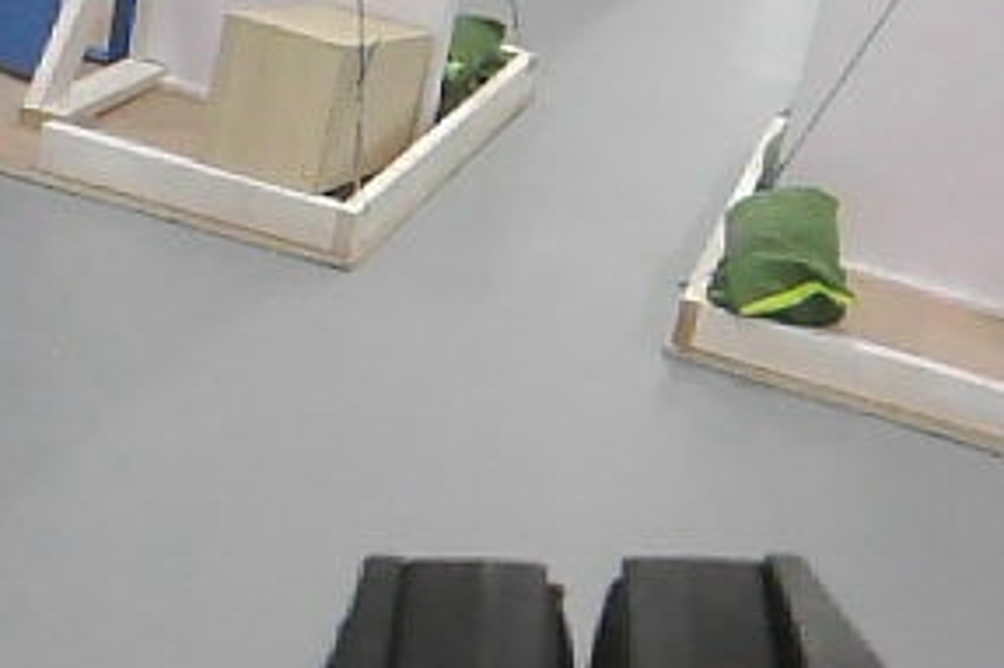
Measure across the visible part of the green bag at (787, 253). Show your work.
Actual size ≈ 17.3 cm
Edges: (727, 245), (838, 261)
Size in pixels = √((838 − 727)² + (261 − 245)²) = 112 px
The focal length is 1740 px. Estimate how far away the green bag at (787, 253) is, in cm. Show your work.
Distance = focal length × actual size / size in pixels = 1740 × 17.3 / 112 = 268.8 cm
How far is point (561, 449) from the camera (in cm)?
229.4
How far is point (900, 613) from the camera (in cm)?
209.8
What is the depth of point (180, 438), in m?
2.118
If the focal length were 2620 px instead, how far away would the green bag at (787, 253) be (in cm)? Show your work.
Distance = focal length × actual size / size in pixels = 2620 × 17.3 / 112 = 404.7 cm
